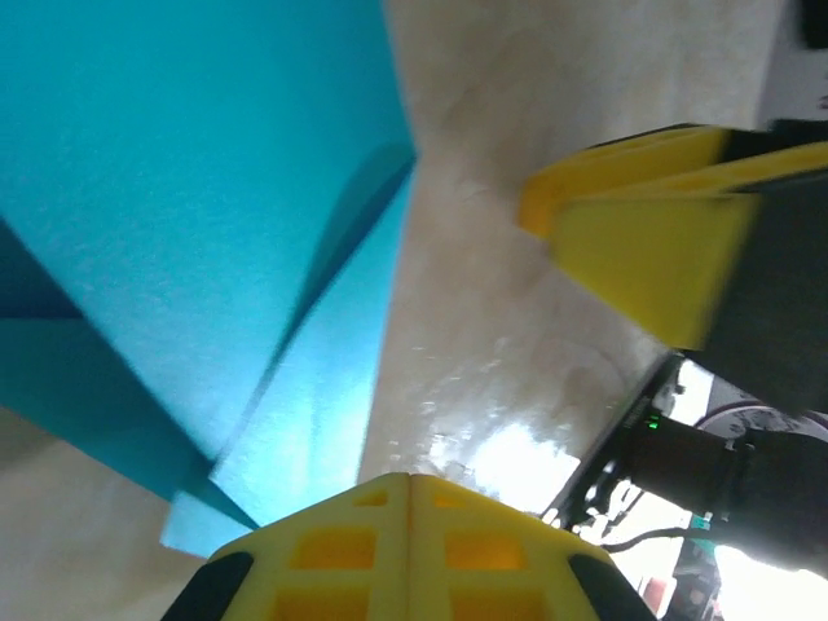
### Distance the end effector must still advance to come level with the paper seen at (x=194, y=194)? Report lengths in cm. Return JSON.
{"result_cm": 2.7}

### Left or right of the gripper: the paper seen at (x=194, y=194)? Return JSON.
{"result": "left"}

